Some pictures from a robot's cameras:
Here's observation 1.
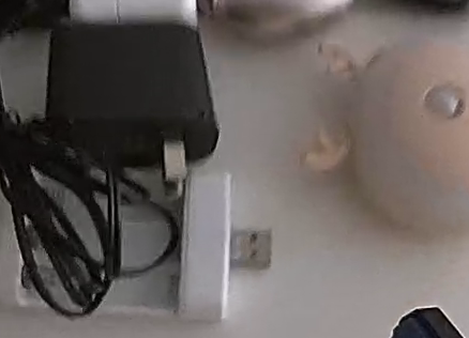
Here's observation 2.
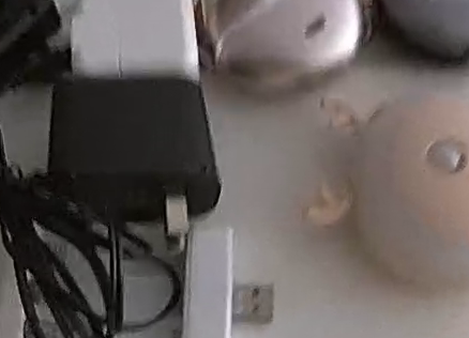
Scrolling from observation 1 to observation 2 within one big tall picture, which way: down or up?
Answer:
up
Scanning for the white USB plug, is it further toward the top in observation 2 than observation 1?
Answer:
no
